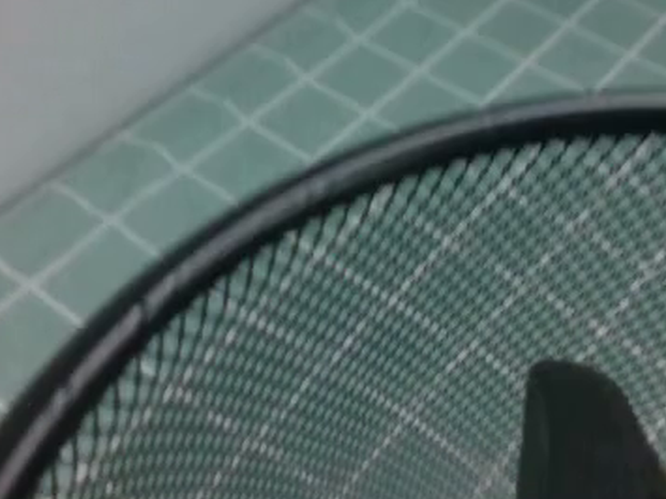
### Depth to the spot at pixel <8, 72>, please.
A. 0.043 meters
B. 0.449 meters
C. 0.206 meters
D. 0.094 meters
B. 0.449 meters

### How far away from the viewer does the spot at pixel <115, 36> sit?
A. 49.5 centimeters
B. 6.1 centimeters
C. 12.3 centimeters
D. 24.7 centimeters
A. 49.5 centimeters

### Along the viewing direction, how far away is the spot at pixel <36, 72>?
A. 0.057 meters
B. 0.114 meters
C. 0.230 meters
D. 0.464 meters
D. 0.464 meters

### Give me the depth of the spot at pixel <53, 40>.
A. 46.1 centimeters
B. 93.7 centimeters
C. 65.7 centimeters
A. 46.1 centimeters

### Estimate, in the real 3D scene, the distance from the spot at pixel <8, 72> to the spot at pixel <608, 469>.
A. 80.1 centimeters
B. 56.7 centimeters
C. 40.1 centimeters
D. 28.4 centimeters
C. 40.1 centimeters

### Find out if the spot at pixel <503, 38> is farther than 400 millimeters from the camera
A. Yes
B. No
A. Yes

